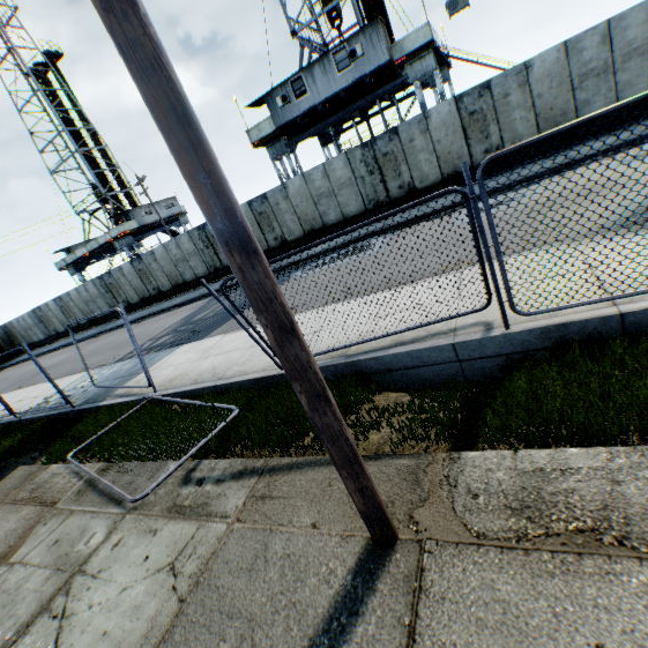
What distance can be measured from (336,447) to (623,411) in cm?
276

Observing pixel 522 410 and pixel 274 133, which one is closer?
pixel 522 410

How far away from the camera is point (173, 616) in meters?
3.09

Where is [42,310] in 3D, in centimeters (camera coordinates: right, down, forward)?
(-2520, -121, 3208)

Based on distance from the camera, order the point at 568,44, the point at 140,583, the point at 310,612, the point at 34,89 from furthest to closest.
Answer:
1. the point at 34,89
2. the point at 568,44
3. the point at 140,583
4. the point at 310,612

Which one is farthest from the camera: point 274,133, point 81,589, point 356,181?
point 274,133

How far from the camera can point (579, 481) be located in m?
2.81

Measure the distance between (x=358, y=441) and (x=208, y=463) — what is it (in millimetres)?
2152

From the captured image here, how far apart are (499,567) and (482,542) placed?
8.0 inches

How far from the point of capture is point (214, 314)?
1517 cm

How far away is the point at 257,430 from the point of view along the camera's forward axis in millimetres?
5377

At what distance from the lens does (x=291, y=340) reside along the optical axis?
228 centimetres

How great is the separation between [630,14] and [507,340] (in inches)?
583

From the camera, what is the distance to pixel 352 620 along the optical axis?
2.52 m

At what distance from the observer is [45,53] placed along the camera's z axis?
122ft

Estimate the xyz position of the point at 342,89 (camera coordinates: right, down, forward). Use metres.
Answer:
(0.90, -12.09, 19.54)

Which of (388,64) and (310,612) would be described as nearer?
(310,612)

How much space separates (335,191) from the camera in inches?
729

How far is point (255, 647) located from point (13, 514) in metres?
5.92

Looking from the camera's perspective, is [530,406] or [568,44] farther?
[568,44]

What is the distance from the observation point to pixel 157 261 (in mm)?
24683

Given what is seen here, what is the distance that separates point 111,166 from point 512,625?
168ft

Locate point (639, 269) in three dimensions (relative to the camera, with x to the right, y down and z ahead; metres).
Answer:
(4.16, -0.71, 5.09)
